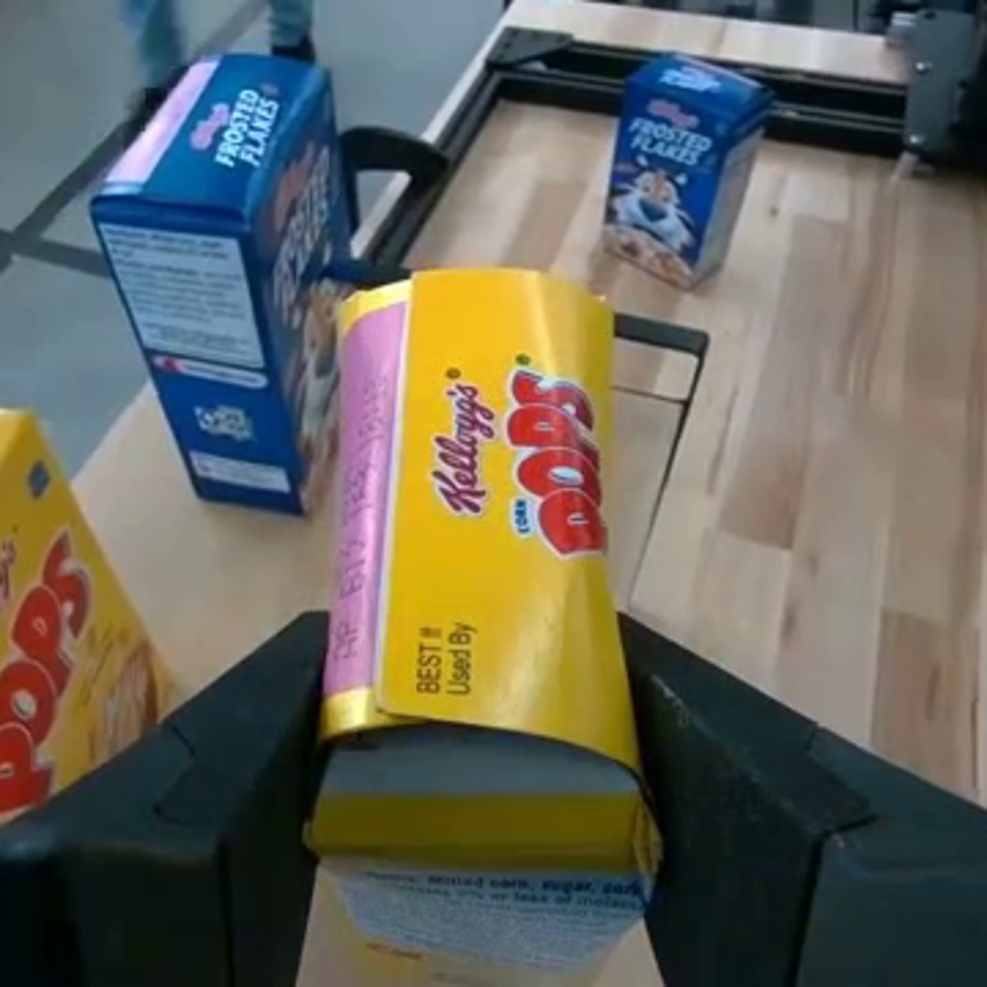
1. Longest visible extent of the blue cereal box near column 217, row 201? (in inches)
About 5.3 inches.
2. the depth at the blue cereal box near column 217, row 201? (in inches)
About 8.3 inches.
